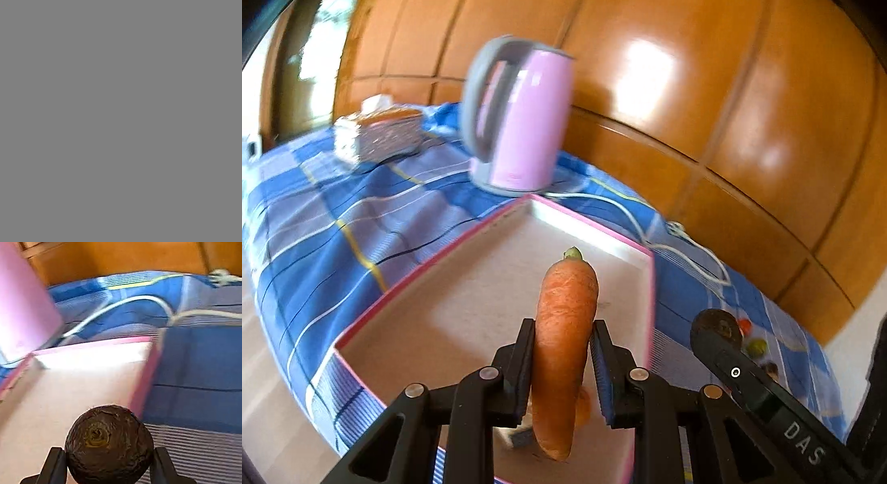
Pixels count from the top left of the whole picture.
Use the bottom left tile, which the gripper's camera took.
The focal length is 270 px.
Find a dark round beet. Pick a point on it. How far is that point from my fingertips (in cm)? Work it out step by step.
Where the fingertips would meet: pixel (109, 455), depth ~ 12.9 cm
Dark round beet: pixel (109, 449), depth ~ 11.4 cm
Ahead = object depth - fingertip depth = 11.4 - 12.9 = -1.5 cm
Right of the fingertips ~ 0.0 cm
Down from the fingertips ~ -0.8 cm
Straight-line distance = sqrt(ahead**2 + right**2 + down**2) = sqrt((-1.5)**2 + 0.0**2 + (-0.8)**2) = 1.7 cm
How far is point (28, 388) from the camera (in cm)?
35.8
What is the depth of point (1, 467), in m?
0.255
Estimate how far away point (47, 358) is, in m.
0.373
